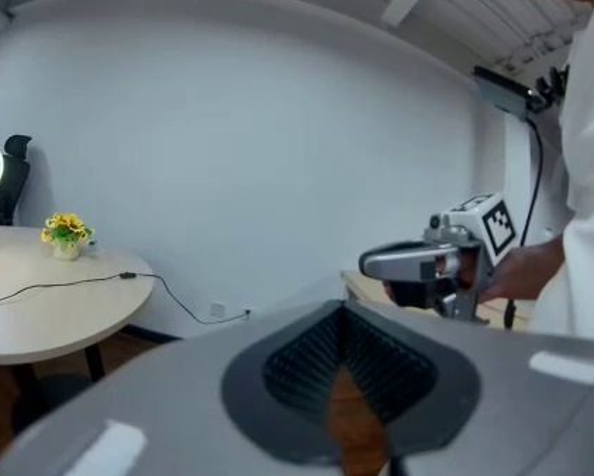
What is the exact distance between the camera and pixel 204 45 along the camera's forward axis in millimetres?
943

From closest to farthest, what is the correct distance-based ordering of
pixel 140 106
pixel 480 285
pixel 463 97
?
pixel 480 285, pixel 140 106, pixel 463 97

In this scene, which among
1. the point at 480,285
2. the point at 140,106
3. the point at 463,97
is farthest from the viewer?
the point at 463,97

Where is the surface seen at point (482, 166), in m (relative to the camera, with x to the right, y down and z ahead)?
(1.635, -0.570, 1.392)

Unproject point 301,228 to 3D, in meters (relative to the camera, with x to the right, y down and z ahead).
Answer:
(0.029, -0.053, 1.267)

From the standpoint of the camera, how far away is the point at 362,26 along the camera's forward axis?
1013mm

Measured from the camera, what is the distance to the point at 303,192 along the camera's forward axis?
4.013 feet

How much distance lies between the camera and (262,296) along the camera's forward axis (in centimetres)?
132.3

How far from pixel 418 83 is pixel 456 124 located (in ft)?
1.58

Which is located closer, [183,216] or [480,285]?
[480,285]

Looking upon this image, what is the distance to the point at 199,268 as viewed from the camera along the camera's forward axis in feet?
4.06

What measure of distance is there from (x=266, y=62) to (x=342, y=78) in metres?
0.50

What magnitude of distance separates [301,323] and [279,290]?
4.187 ft

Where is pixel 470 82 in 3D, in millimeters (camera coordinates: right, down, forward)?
(1581, -1368, 1215)

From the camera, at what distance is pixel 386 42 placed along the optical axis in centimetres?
106.2

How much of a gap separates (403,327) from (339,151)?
1272 mm

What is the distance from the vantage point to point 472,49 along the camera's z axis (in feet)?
3.59

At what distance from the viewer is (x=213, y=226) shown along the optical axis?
3.926 feet

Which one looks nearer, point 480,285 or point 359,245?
point 480,285

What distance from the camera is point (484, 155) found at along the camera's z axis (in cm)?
137.9

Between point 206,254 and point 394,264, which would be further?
point 206,254

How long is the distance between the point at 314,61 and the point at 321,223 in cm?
104.6

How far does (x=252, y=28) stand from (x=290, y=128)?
746 mm
